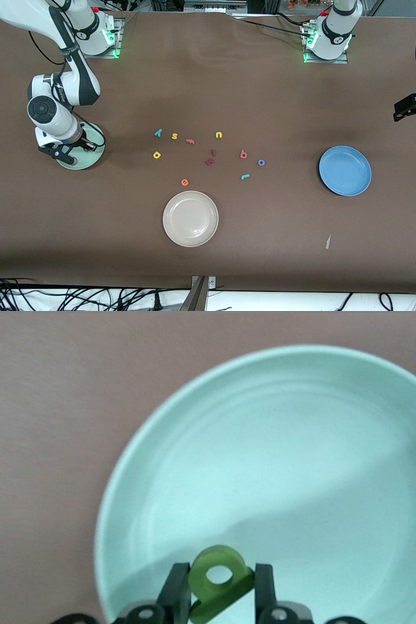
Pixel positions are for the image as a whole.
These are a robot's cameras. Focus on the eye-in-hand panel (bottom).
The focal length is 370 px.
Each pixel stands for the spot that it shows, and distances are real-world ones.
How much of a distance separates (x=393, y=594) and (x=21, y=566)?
0.202 m

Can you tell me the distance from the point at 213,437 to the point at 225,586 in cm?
7.3

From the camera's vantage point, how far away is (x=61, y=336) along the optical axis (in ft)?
0.604

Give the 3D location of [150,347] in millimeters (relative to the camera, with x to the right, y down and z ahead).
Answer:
(-28, -60, 185)

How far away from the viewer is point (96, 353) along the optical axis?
186mm

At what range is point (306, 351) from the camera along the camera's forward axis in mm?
159

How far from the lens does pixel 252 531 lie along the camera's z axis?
0.652ft

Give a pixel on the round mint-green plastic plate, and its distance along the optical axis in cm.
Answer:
(352,460), 19.2 cm

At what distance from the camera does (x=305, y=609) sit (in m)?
0.129

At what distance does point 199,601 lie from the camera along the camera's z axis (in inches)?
6.20

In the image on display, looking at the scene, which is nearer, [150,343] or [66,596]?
[150,343]

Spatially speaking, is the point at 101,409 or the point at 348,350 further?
the point at 101,409

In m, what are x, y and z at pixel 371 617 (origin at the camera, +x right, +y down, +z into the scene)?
(0.093, 0.085, 0.208)

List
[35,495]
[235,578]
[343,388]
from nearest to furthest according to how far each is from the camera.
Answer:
[235,578]
[343,388]
[35,495]

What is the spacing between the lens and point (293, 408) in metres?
0.185

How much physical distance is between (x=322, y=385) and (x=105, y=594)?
143mm

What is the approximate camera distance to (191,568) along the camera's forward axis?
0.507ft

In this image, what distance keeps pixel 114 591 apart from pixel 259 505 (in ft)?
0.269
